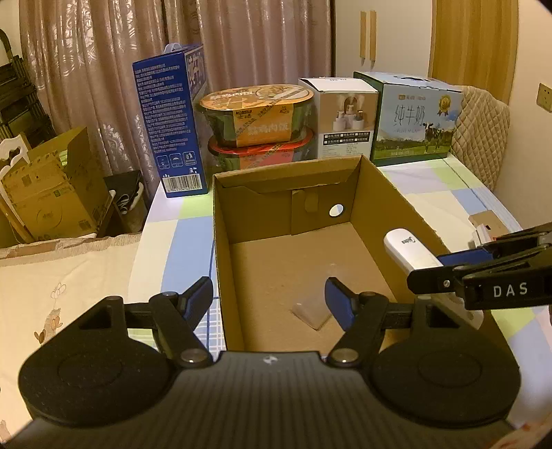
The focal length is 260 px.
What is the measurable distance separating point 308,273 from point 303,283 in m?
0.020

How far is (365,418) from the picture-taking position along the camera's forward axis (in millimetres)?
38

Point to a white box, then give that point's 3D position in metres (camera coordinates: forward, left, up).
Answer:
[345, 117], at (0.469, -0.149, 0.200)

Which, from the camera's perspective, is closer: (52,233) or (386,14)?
(386,14)

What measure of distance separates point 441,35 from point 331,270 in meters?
0.743

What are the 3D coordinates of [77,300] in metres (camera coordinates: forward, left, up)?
(0.609, 0.603, -0.255)

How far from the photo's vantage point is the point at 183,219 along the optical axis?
1.485ft

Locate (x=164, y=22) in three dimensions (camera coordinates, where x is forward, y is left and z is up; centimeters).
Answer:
(96.3, 54.5, 101.1)

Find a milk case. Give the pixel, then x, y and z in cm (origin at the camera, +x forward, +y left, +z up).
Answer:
(413, 117), at (48.7, -32.5, 22.8)

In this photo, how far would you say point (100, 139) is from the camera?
130.4 centimetres

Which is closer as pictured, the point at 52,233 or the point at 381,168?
the point at 381,168

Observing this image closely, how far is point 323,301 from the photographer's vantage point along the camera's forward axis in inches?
12.57

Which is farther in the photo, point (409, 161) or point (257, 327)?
point (409, 161)

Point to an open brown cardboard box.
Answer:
(221, 223)

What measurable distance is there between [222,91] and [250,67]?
3.107 feet

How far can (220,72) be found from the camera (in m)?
1.236

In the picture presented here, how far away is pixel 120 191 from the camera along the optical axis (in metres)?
1.292

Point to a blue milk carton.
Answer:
[172, 124]

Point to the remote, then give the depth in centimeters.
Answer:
(408, 251), 18.6 centimeters

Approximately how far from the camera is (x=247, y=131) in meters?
0.426

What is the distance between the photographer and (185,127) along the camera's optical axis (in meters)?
0.407

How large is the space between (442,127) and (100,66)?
63.24 inches
